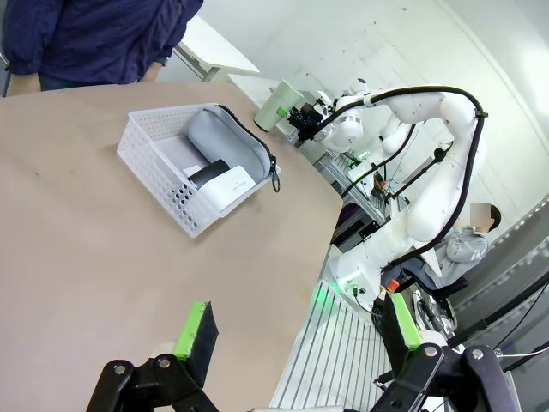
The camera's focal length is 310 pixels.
How far into the scene is the spot at (358, 159), counting from the camera?
6.8 feet.
Range to the spot at (262, 19)?
8.6 feet.
How far apart, point to point, are the spot at (533, 322) and the spot at (358, 159)?
6.5 feet.
Checking: how far is the spot at (61, 378) from the spot at (91, 135)?
1.2 feet.
For this image, determine the depth of the spot at (280, 18).
8.8 feet.
Next, the distance between the spot at (262, 19) and the spot at (280, 18).
0.6 feet.
the camera and the spot at (476, 190) less than 20 feet apart?
Yes.
